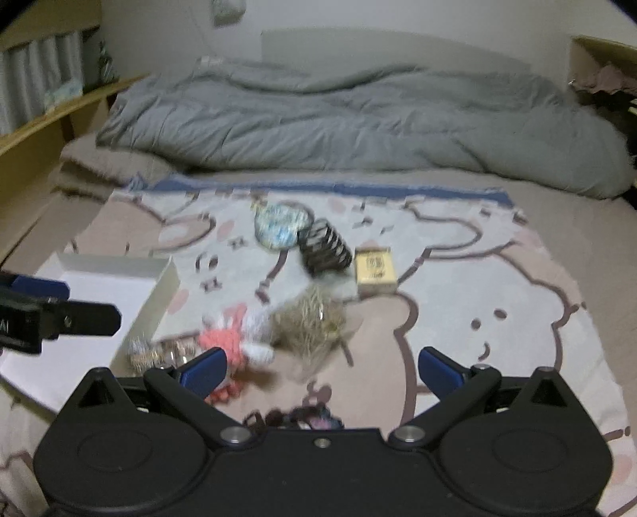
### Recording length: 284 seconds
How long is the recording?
The recording is 284 seconds long.

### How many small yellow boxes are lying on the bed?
There is one small yellow box.

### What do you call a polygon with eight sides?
An octagon

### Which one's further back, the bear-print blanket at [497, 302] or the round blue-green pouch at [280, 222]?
round blue-green pouch

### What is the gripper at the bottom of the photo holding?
Nothing

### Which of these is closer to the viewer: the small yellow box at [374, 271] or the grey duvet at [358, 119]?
small yellow box

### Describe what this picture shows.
A black gripper faces a bed with a grey duvet at the back and a cartoon-print blanket in front, where various small items and an open white box are lying.

